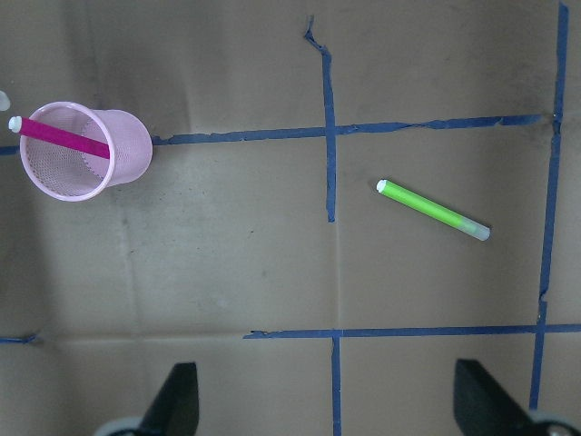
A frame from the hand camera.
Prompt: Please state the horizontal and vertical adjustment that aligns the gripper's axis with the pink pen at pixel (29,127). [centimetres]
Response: The in-plane displacement from the gripper axis to the pink pen at pixel (29,127) amounts to 24.2 centimetres to the left and 11.8 centimetres up.

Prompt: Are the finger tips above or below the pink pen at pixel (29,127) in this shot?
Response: In the shot, the finger tips are below the pink pen at pixel (29,127).

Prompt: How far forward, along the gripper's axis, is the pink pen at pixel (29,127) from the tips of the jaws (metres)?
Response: Roughly 0.217 metres.

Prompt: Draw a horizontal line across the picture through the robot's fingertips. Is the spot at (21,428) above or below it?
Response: The spot at (21,428) appears below the robot's fingertips in the picture.

